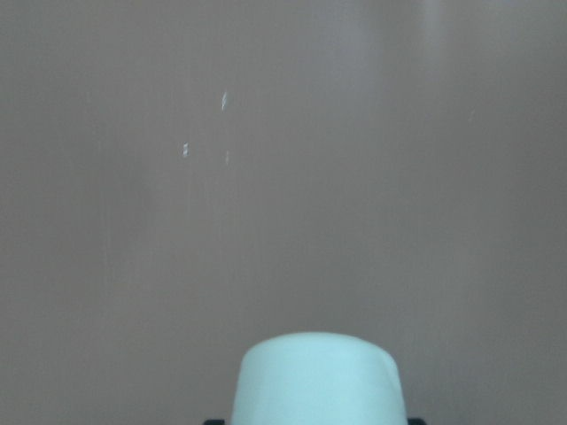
Prompt: What's the camera's distance to point <196, 181>?
Response: Looks like 10.6 inches.

Prompt: How far away does point <123, 169> sit from the point where this was shot?
Response: 10.2 inches.

Prompt: At what distance from the camera does point <253, 172> appear?
Response: Estimated at 10.8 inches.

Prompt: What depth would a depth sensor at the camera report for point <512, 235>?
Response: The camera is 12.5 inches from point <512, 235>.

Prompt: From the camera, how far is point <26, 42>?
Response: Roughly 9.3 inches.

Prompt: Can you tell if point <210, 209> is more than 9 inches away from the camera?
Response: yep

Prompt: Compute the depth of point <185, 342> in camera coordinates.
Response: It's about 11.2 inches away.

